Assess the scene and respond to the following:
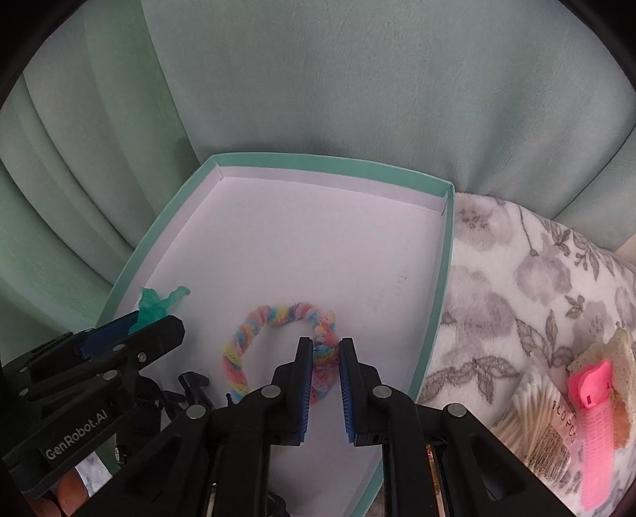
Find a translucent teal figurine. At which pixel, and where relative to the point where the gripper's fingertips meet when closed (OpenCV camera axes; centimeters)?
(157,304), offset (-12.9, -1.7, 3.0)

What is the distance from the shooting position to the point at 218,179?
0.231 meters

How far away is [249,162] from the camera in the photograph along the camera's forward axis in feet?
0.684

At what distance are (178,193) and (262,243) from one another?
0.107m

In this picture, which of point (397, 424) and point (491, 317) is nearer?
point (397, 424)

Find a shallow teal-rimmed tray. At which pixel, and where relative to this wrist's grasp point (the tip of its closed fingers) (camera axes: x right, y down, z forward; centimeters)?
[441,286], offset (6.2, -3.3, -1.1)

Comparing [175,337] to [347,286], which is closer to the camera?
[175,337]

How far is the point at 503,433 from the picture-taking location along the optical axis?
8.2 centimetres

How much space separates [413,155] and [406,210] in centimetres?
4.6

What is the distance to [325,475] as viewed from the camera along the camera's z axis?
102mm

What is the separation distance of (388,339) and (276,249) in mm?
100

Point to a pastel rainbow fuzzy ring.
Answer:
(254,338)

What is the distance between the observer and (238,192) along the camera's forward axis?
216 mm

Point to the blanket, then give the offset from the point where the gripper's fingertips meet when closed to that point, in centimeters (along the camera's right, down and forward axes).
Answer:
(517, 286), offset (13.9, -3.2, 0.5)

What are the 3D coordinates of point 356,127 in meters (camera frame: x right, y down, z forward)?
(0.026, -0.114, 0.155)

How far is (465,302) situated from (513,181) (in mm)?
114

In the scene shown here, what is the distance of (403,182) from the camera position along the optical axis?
0.542 ft

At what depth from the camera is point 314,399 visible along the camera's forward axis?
122 millimetres

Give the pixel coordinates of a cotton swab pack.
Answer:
(533, 422)

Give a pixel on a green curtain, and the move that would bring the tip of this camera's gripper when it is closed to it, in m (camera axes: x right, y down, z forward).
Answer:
[358,80], offset (0.023, -0.166, -0.011)

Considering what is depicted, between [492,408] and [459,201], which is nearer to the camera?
[492,408]

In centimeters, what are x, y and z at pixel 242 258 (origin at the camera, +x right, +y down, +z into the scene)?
(-5.9, -1.7, 17.7)

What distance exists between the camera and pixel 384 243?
0.537ft
